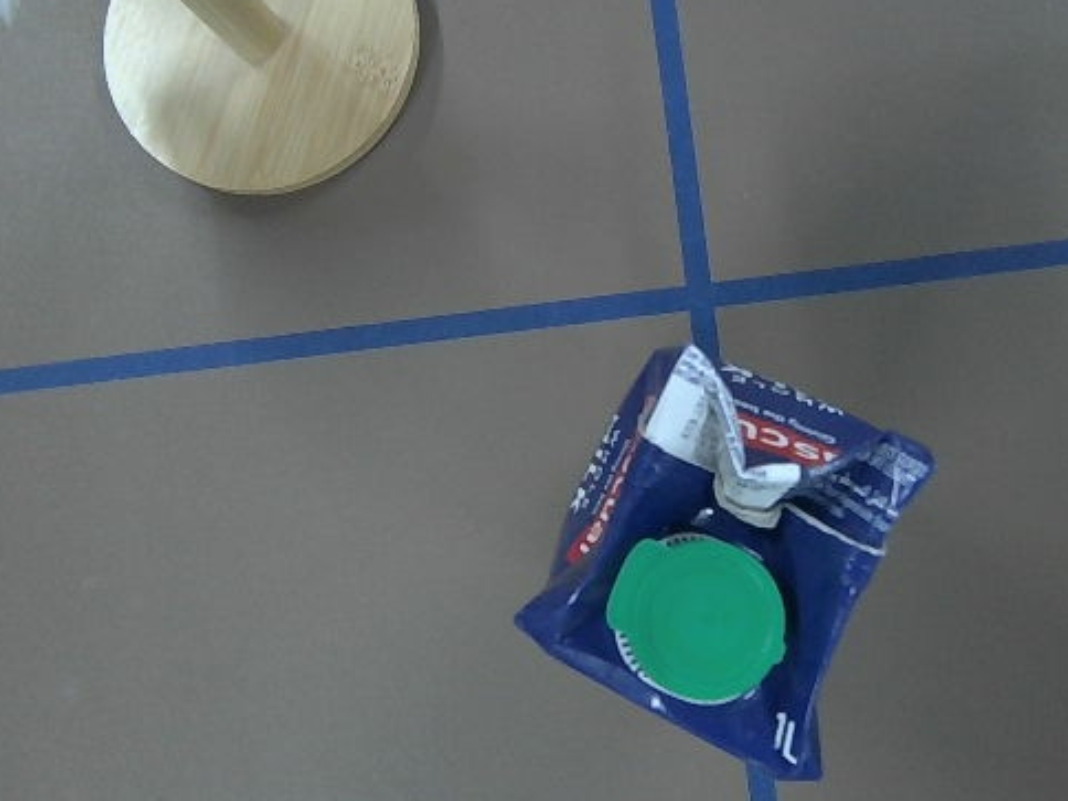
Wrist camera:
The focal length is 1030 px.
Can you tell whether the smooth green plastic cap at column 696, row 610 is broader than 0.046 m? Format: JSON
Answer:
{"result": false}
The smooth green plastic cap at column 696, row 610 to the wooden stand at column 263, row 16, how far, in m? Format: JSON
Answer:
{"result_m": 0.300}
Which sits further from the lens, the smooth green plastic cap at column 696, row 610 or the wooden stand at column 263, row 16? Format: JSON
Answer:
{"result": "wooden stand"}
